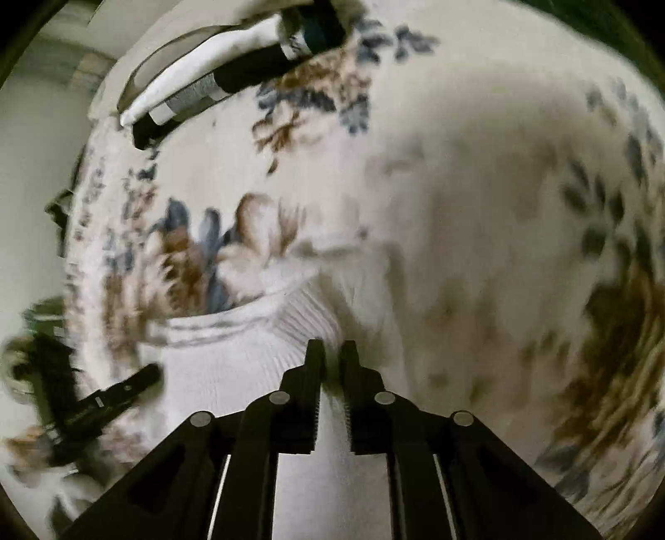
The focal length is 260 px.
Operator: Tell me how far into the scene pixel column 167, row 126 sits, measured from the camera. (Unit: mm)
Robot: 211mm
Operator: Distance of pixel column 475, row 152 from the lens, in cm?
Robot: 13.3cm
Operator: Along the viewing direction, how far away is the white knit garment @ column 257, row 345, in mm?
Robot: 173mm
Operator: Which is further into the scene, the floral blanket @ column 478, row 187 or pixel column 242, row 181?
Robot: pixel column 242, row 181
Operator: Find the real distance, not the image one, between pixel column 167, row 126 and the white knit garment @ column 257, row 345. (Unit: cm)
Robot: 26.2cm
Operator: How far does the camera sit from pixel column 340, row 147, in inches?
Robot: 6.3in
